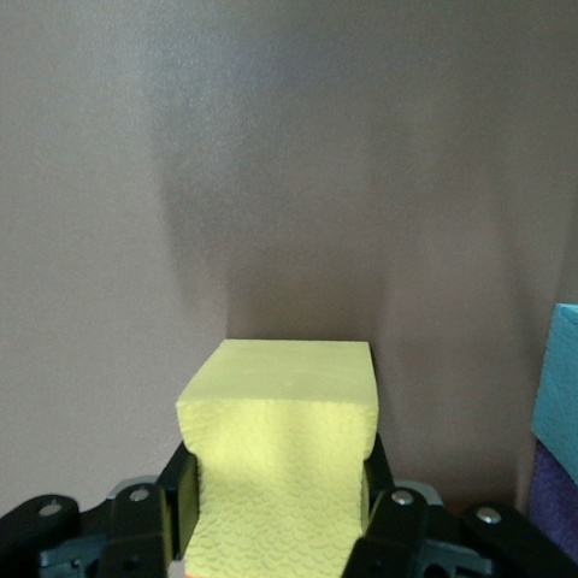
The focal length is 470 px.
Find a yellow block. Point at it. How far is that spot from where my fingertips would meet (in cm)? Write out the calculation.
Where the fingertips would meet: at (282, 470), depth ~ 16.4 cm
Yellow block: at (277, 414), depth ~ 13.9 cm
Forward = object depth - fingertip depth = 13.9 - 16.4 = -2.5 cm
Right of the fingertips ~ 0.0 cm
Down from the fingertips ~ -2.6 cm
Total distance = sqrt(forward**2 + right**2 + down**2) = sqrt((-2.5)**2 + 0.0**2 + (-2.6)**2) = 3.6 cm
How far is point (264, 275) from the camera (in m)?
0.191
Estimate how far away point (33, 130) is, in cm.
17.8
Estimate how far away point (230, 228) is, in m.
0.187
